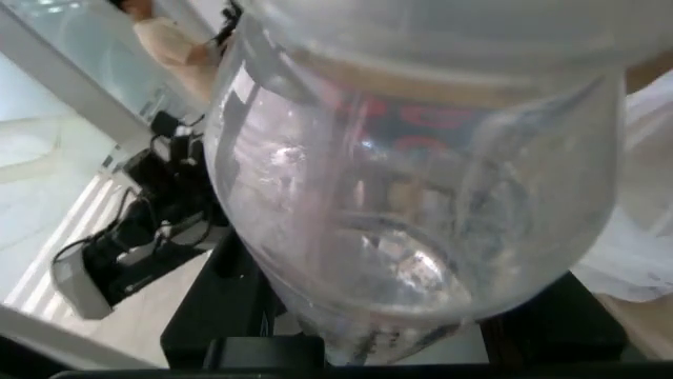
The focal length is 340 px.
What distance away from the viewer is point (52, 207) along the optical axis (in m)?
1.116

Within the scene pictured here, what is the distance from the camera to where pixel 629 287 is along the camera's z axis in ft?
1.270

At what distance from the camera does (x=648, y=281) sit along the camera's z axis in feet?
1.213

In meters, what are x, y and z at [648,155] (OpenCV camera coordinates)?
(0.460, -0.048, 0.503)

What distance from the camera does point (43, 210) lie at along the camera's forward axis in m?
1.092

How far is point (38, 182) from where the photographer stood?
3.660 feet

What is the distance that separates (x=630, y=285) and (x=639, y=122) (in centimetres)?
23.2

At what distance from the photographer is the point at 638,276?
0.377 meters

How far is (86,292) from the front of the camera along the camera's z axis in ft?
1.568

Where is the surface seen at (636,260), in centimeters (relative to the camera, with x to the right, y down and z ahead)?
(33.8, 8.2, 38.5)

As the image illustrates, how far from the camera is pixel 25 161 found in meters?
1.114

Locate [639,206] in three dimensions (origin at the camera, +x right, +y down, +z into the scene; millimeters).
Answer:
(442, 28, 497)

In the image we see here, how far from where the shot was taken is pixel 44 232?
1.063 metres
